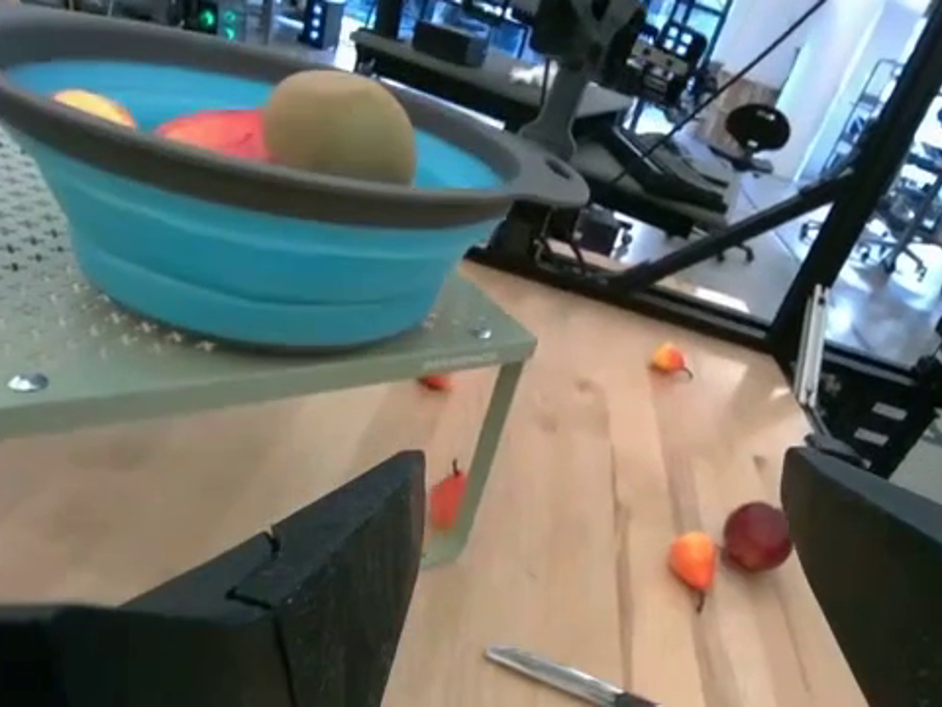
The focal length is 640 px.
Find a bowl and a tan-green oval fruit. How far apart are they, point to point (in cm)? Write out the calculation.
Bowl: at (273, 256), depth ≈ 19.3 cm
Tan-green oval fruit: at (338, 130), depth ≈ 21.6 cm
Offset in the image plane ≈ 4.8 cm
Depth offset = 21.6 - 19.3 = 2.3 cm
Total distance = sqrt(offset in the image plane^2 + depth offset^2) = sqrt(4.8^2 + 2.3^2) = 5.3 cm
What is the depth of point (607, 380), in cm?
63.1
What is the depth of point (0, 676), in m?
0.04
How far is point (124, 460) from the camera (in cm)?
36.6
